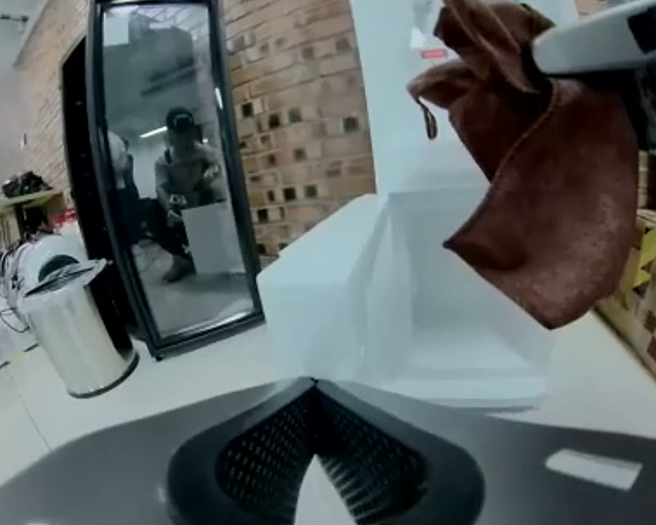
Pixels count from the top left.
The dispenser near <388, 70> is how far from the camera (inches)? Close to 10.9 inches.
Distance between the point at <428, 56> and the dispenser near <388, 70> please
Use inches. That's roughly 2.3 inches.
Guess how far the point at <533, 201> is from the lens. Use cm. The camera is 10.7 centimetres from the point at <533, 201>.
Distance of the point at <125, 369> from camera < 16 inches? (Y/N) N
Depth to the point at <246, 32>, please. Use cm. It's roughly 65.0 centimetres from the lens.
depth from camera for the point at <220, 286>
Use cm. Roughly 73.9 centimetres from the viewpoint.
